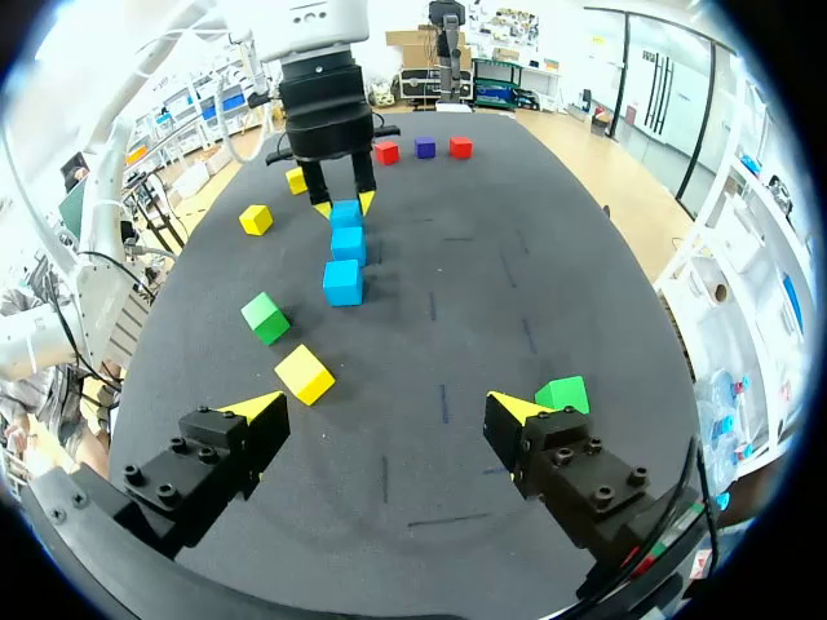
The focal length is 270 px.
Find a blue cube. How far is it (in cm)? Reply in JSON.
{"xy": [343, 280], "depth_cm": 23.1}
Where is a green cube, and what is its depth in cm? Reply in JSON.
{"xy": [265, 319], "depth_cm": 21.4}
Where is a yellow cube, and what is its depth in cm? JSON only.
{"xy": [303, 373], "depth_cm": 18.3}
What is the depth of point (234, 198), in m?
0.410
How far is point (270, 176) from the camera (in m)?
0.439
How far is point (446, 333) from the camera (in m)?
0.228
